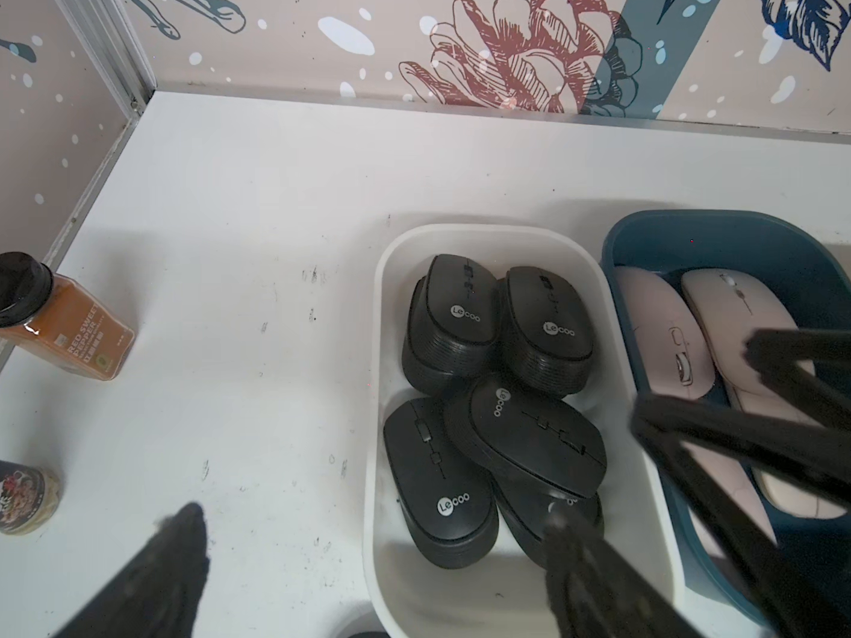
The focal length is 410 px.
Input: Teleop check — nudging the hand 30 centimetres forward, would it still be short of the black mouse at <545, 334>? True or false?
Output: False
Input: How much up or down, in tool terms, separates the jaws' aim from the white bin at <469, 612>?
Output: Down 18.7 centimetres
Input: Estimate how much forward motion is left before the fingertips come level with the white bin at <469, 612>.
Output: 7.5 centimetres
Input: Determine if the end effector, advanced 5 centimetres along its pointing direction, would still be short of the black mice at <445, 487>. True or false?
Output: True
Input: What lateral correction lines the TCP up with the black mouse at <545, 334>?
Output: Right 11.2 centimetres
Input: sideways move needed to align with the black mice at <445, 487>?
Output: Right 4.6 centimetres
